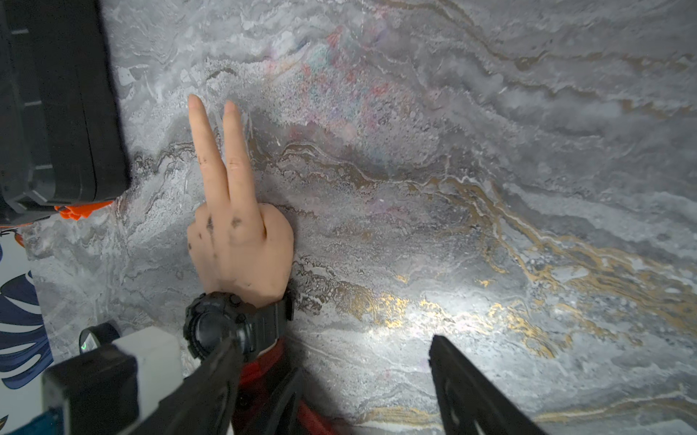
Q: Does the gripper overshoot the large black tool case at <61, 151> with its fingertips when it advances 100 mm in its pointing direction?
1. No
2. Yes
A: 1.
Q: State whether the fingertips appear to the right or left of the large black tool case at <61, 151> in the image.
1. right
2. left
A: 1.
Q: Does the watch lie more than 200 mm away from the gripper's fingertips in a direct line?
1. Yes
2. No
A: 2.
